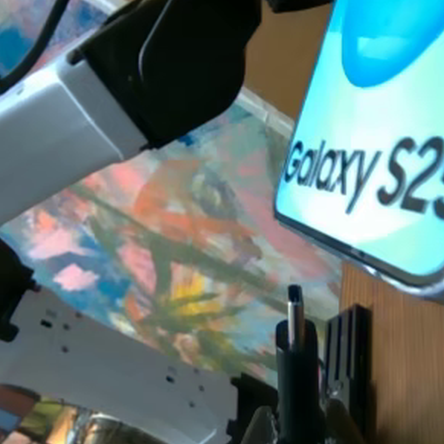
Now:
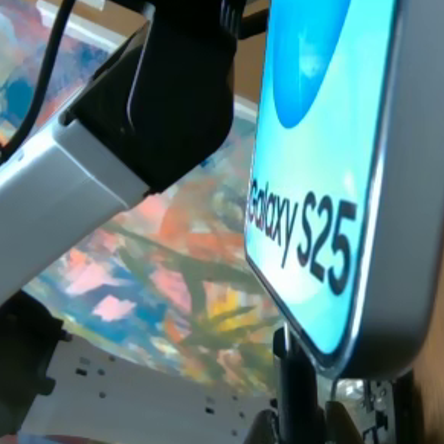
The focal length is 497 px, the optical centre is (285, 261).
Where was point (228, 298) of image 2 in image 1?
[193, 282]
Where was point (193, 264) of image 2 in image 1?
[163, 243]
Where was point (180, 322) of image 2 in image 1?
[142, 301]
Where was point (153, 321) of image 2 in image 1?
[114, 296]
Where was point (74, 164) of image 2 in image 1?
[74, 105]
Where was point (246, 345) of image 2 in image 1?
[205, 332]
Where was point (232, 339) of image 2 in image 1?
[192, 324]
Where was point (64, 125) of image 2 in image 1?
[71, 64]
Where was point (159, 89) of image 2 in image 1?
[174, 38]
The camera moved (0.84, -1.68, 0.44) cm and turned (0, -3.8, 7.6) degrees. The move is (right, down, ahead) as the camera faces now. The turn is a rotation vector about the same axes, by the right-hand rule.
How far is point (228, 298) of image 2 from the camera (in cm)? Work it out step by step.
In image 1: (193, 282)
Lens distortion: small
Corrected for the turn = (193, 282) rotated by (0, 3.8, -7.6) degrees = (230, 291)
Parallax in y = 291 - 298 = -7 px, too small to triangulate
Estimated depth ≈ 128.0 cm
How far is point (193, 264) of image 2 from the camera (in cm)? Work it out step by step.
In image 1: (163, 243)
Lens distortion: small
Corrected for the turn = (163, 243) rotated by (0, 3.8, -7.6) degrees = (196, 257)
Parallax in y = 257 - 264 = -7 px, too small to triangulate
Estimated depth ≈ 119.2 cm
